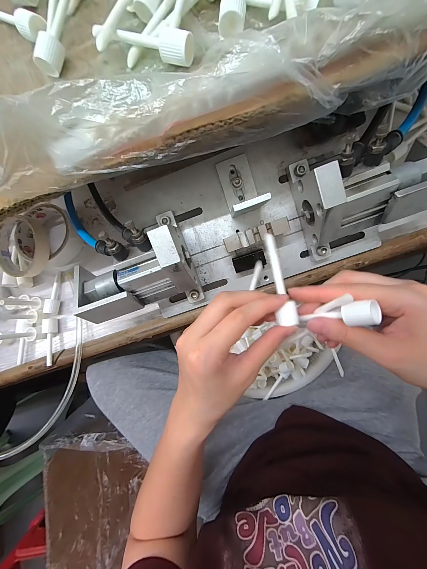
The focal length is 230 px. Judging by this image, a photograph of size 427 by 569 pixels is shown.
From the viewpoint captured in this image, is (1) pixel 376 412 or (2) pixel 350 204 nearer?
(2) pixel 350 204

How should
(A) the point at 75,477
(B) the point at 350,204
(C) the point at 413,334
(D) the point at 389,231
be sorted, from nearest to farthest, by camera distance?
(C) the point at 413,334 → (B) the point at 350,204 → (D) the point at 389,231 → (A) the point at 75,477

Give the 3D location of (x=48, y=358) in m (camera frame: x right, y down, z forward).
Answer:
(-0.229, 0.103, 0.315)

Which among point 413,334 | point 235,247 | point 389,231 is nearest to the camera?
point 413,334

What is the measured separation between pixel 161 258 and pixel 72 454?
2.439 ft

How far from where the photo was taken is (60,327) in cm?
33.3

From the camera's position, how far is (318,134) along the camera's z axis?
0.231m

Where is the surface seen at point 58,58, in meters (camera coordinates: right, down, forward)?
(-0.126, -0.185, 0.185)

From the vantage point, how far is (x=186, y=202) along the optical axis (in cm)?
26.7

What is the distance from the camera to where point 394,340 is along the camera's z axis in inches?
6.30

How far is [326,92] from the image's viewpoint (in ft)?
0.494

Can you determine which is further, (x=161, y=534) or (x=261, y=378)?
(x=261, y=378)

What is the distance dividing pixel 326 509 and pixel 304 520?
3.1cm

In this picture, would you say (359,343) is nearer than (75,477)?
Yes

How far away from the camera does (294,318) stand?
19.0 cm

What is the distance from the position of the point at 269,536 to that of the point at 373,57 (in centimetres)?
39.7

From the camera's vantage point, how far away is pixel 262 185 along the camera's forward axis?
259mm

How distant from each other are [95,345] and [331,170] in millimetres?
340

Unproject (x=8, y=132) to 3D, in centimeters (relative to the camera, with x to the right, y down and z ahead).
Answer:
(-12.6, -9.3, 13.9)

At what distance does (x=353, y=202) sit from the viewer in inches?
7.94

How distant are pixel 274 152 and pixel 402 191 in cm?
13.0

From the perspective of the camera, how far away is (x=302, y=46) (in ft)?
0.478

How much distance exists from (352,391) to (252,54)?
0.455 metres
